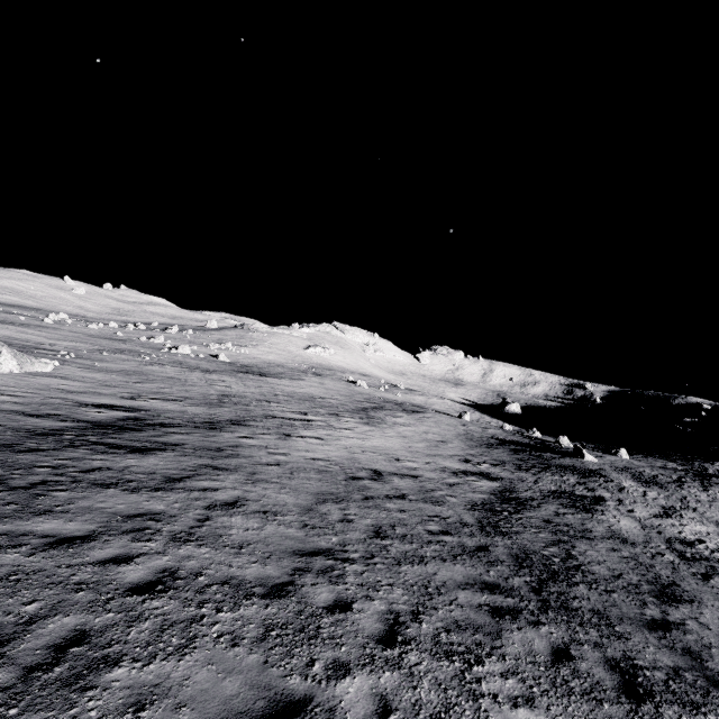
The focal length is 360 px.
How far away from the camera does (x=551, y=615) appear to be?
7.78 metres

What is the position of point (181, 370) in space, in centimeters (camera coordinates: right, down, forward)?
(-1819, 109, 3672)

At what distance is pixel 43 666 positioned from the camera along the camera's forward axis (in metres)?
4.24

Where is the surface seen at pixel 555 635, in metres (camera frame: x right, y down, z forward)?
(3.86, 5.43, 7.08)

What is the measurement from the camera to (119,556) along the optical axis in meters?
6.64

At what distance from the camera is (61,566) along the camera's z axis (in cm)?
603

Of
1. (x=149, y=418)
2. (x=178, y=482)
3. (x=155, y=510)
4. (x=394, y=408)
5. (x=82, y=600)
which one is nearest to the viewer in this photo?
(x=82, y=600)

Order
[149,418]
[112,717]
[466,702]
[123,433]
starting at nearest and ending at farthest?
[112,717], [466,702], [123,433], [149,418]

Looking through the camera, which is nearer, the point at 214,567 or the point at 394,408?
the point at 214,567

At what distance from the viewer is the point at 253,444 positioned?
16.8 m

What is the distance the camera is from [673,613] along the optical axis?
8.99 metres

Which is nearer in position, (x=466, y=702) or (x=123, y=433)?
(x=466, y=702)

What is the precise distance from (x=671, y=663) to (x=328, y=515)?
8.01 m

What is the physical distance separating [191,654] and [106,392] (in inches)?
812

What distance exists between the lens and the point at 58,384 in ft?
67.1

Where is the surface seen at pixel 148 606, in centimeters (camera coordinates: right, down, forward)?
(-326, 382, 557)

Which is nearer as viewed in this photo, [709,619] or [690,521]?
[709,619]

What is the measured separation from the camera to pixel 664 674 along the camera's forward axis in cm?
655

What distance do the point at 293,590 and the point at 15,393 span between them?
17.8 meters

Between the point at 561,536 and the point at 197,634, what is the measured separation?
12897mm

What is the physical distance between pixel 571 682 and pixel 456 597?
2.30 metres

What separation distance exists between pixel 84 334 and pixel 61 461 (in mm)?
50141

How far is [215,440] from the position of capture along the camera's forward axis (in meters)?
16.0
